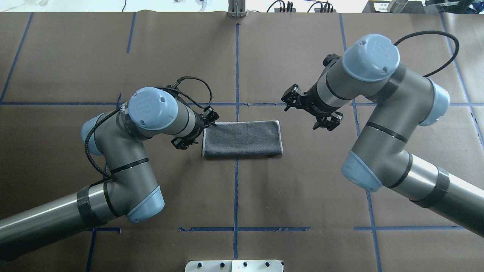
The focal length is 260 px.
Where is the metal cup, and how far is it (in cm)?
(395, 6), 107.7 cm
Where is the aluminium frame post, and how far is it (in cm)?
(236, 8), 99.2 cm
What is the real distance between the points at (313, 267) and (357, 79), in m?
0.53
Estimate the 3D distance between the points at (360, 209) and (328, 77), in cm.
46.6
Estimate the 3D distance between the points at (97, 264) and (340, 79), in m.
0.76
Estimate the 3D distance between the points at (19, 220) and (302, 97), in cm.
60.5
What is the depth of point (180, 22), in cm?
101.9
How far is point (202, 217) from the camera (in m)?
0.77
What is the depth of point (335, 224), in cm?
76.3
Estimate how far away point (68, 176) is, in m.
0.80
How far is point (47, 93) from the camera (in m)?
0.90
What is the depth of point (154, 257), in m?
0.73
